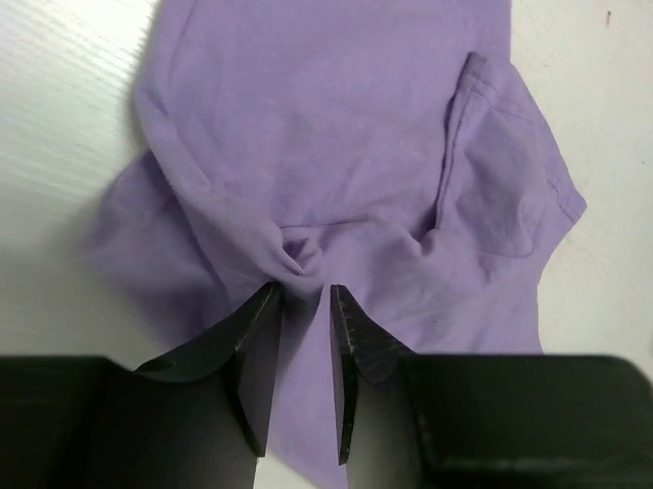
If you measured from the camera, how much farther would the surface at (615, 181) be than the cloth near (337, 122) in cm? 16.9
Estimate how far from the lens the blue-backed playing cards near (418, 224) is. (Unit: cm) Not visible
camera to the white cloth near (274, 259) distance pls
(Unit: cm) Not in this picture
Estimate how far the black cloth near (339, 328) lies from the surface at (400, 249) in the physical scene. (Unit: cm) Not visible
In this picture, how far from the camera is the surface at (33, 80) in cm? 12.5
